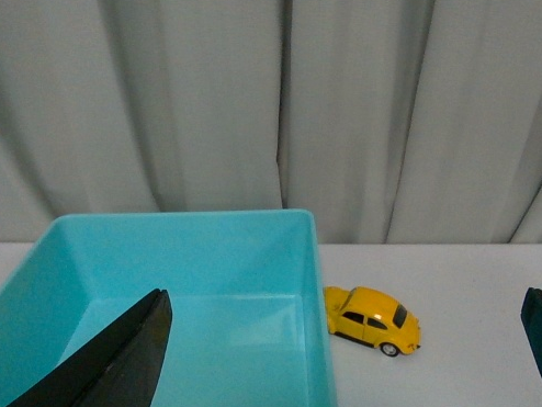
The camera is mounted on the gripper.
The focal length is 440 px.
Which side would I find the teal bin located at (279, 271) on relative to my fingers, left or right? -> left
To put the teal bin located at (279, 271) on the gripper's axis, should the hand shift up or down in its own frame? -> down
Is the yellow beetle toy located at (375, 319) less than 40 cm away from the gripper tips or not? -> yes
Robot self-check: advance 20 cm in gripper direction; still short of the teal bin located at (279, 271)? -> yes
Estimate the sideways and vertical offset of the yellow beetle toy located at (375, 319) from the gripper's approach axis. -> 5.8 cm right / 21.5 cm down
